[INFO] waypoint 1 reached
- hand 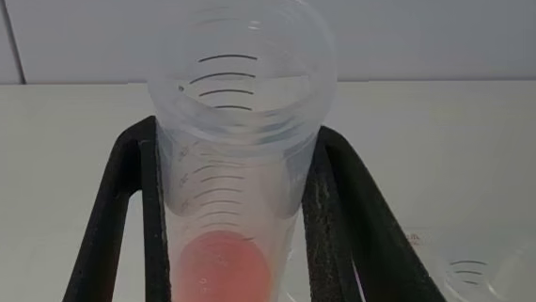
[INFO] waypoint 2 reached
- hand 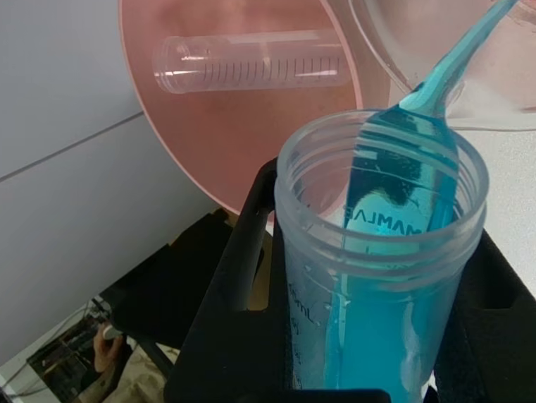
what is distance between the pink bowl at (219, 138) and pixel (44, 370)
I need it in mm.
1973
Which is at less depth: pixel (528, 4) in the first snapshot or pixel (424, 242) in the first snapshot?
pixel (424, 242) in the first snapshot
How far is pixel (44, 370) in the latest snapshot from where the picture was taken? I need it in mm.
1914
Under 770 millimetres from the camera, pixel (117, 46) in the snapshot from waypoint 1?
Yes
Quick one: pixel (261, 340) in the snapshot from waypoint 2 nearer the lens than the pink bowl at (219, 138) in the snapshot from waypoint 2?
Yes
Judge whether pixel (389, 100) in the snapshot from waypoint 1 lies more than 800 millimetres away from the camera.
No
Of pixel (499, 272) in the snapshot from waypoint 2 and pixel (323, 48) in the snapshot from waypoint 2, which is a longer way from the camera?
pixel (323, 48) in the snapshot from waypoint 2
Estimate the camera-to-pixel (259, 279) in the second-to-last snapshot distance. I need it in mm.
133
